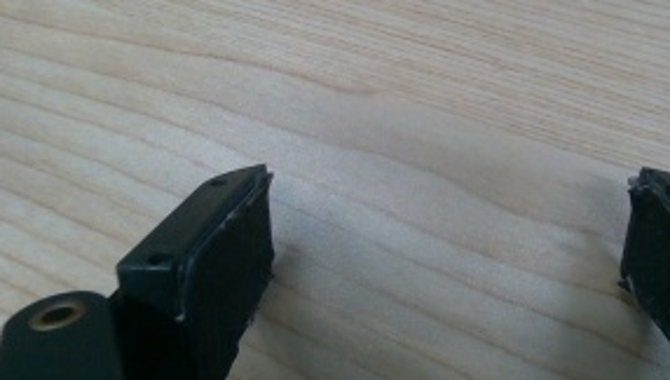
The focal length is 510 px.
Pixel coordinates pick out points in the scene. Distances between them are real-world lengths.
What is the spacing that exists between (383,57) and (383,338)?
0.227 feet

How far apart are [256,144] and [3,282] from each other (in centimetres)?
5.8

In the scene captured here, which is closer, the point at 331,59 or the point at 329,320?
the point at 329,320

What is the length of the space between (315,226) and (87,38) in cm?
8.3

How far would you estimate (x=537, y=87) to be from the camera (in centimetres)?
11.9

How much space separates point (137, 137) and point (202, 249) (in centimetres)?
6.5

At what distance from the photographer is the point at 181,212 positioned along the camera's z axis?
7.8 centimetres

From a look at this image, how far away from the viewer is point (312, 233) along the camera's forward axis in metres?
0.109

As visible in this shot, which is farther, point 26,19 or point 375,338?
point 26,19

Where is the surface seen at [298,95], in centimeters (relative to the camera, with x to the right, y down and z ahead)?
(-0.8, -2.3, 12.5)

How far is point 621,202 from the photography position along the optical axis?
103 mm

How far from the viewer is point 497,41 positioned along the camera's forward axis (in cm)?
12.6

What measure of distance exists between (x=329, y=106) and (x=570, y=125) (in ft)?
0.187

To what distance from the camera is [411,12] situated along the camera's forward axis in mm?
134

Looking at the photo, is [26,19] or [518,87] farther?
[26,19]

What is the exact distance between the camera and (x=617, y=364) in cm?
8.9

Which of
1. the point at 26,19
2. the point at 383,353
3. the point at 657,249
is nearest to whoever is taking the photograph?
the point at 657,249

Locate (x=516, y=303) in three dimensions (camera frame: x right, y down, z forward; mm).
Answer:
(36, 22, 97)

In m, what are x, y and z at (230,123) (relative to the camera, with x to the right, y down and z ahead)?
(-0.024, -0.016, 0.124)

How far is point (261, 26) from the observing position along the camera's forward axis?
5.38 inches

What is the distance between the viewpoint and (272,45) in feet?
0.436

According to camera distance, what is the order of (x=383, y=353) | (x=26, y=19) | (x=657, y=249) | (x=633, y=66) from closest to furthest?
(x=657, y=249)
(x=383, y=353)
(x=633, y=66)
(x=26, y=19)
